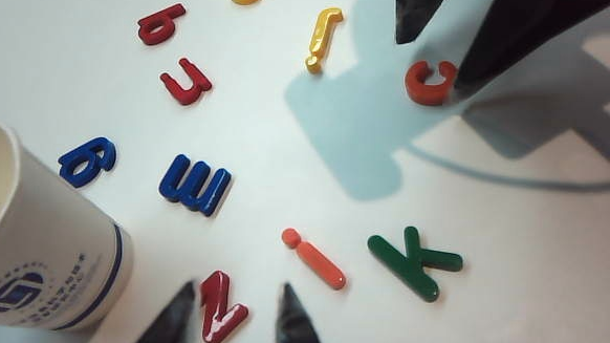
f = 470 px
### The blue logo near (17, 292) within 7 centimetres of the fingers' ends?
no

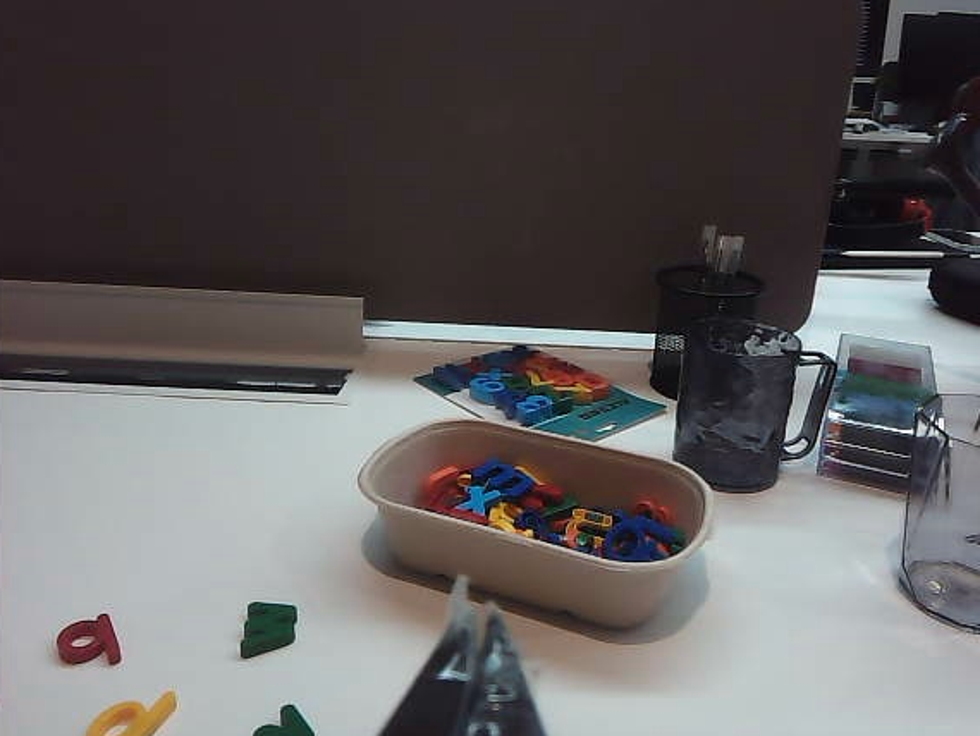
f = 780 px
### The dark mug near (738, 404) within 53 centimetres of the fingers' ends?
yes

